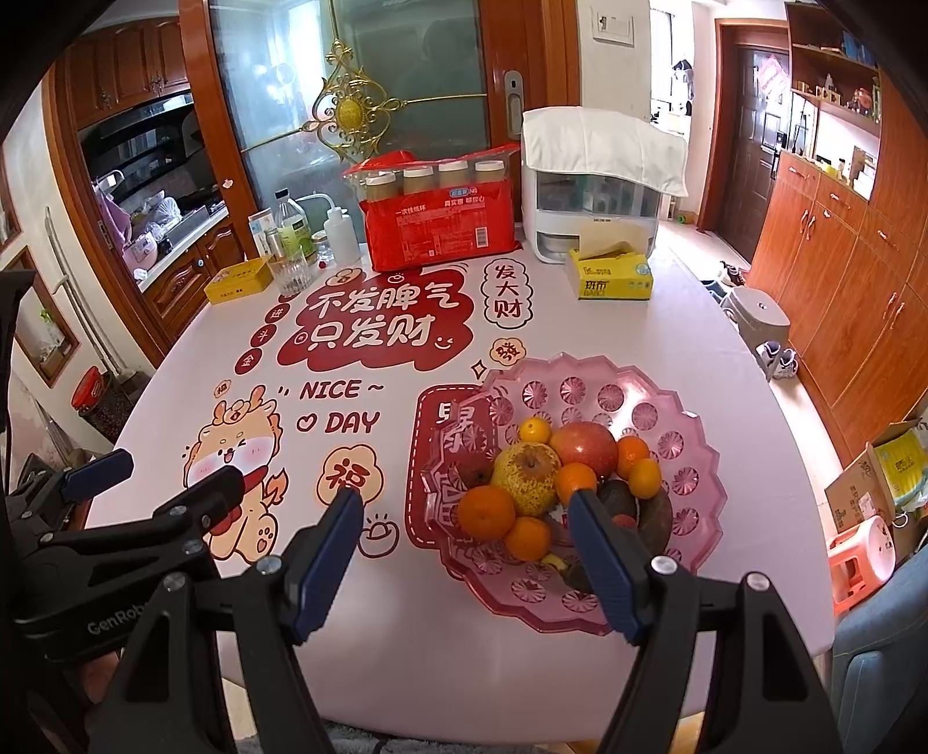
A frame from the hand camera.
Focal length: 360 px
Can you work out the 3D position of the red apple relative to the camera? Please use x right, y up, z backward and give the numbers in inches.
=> [4.4, -1.7, -12.2]
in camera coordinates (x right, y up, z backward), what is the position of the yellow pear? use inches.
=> [2.1, -2.6, -11.5]
